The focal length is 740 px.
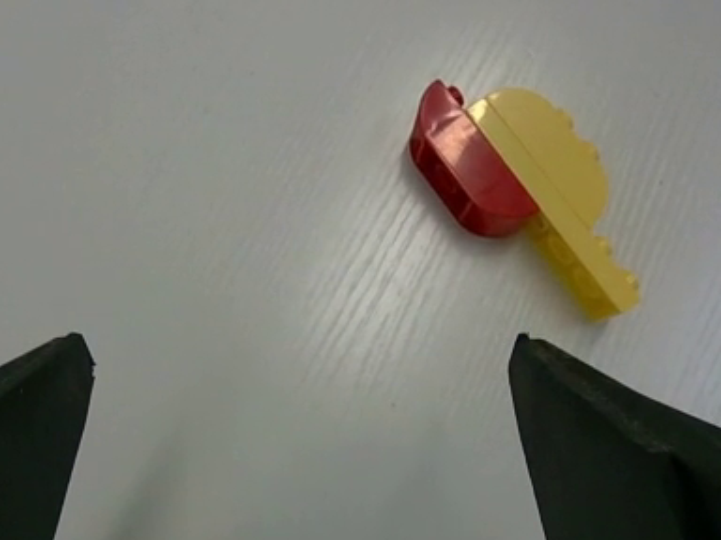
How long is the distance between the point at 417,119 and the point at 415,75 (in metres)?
0.039

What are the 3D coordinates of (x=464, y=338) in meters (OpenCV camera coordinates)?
(0.041, 0.027, 0.292)

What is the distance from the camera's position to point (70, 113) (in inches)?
11.99

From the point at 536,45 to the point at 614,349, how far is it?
0.132m

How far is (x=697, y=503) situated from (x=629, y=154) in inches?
10.05

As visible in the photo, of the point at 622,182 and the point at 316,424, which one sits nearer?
the point at 316,424

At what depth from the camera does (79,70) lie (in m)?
0.308

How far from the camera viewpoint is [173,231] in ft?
0.972

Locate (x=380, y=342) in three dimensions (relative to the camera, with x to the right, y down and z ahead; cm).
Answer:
(0.8, 2.8, 29.1)

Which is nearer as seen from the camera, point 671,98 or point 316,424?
point 316,424

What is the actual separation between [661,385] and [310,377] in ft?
0.449

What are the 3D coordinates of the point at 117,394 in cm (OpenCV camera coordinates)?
(-9.5, 4.9, 28.3)

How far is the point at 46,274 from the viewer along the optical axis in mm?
291

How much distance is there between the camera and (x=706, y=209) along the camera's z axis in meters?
0.306

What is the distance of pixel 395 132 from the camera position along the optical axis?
30.8 centimetres

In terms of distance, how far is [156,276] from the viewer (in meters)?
0.292

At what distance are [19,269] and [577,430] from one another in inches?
9.77

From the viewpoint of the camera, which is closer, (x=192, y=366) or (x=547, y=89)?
(x=192, y=366)

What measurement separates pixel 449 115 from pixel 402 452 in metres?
0.129

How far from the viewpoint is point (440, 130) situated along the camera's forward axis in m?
0.276

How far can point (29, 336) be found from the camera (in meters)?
0.286
